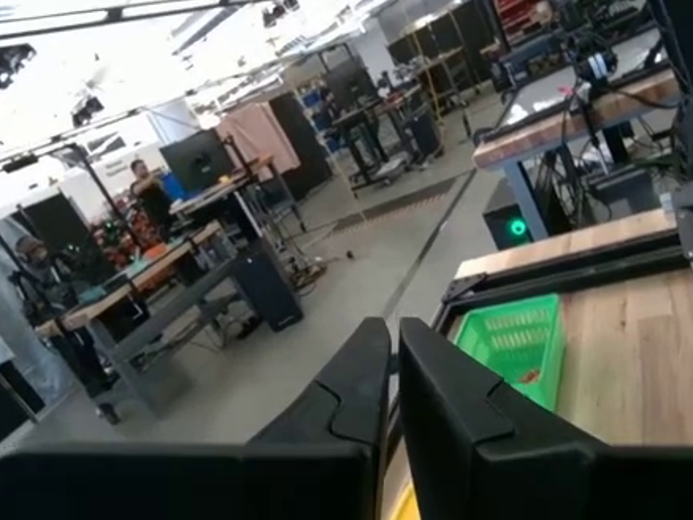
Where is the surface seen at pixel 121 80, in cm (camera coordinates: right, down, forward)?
(-221.6, -177.0, 501.4)

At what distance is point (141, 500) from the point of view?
3.5 centimetres

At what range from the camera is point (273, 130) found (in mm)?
5432

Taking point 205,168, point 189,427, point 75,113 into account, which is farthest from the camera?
point 75,113

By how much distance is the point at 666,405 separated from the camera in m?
0.44

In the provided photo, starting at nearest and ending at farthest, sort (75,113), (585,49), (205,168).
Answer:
(585,49)
(205,168)
(75,113)

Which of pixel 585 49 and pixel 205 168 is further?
pixel 205 168

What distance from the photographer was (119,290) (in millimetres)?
3262

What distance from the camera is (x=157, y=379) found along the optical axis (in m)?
4.03

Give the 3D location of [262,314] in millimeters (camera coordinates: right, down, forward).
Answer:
(-615, 399, 3769)

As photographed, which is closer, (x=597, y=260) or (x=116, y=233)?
(x=597, y=260)

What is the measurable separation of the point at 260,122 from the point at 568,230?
3.95 meters

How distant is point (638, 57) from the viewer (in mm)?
1537

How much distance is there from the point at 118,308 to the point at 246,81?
3.01m

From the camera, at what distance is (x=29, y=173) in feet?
13.85

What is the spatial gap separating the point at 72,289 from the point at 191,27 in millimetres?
3105

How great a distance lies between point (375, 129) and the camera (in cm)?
570.7

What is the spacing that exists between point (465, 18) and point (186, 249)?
145.72 inches

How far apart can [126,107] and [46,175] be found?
1153mm

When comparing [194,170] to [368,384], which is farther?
[194,170]

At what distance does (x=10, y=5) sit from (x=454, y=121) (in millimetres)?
4025

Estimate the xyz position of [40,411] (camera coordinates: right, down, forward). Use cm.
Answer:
(-262.7, 129.9, 439.4)

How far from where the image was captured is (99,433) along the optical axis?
3.62 meters
